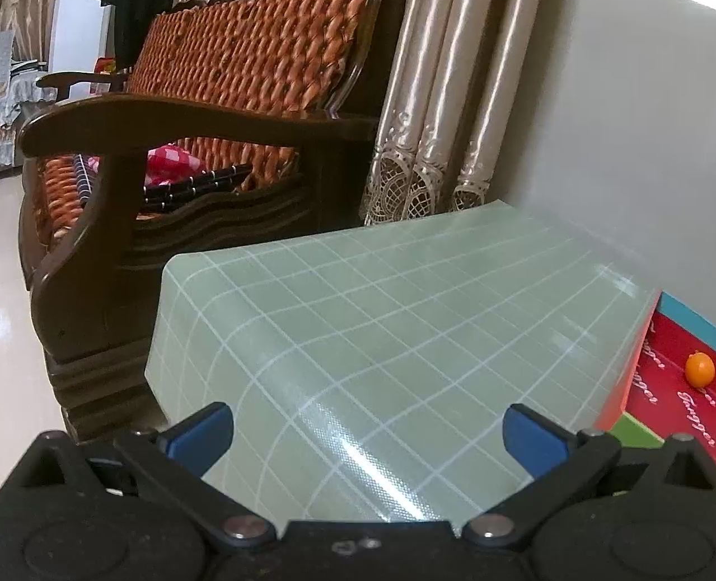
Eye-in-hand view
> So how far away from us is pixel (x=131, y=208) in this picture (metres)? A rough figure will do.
0.50 metres.
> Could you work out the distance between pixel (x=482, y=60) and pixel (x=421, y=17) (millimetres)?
121 millimetres.
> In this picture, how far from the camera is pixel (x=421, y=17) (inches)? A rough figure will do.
22 inches.
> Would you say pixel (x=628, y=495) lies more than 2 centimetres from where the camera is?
Yes.
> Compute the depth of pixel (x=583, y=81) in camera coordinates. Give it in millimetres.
524 millimetres.
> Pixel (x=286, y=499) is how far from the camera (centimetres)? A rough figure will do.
20 centimetres.
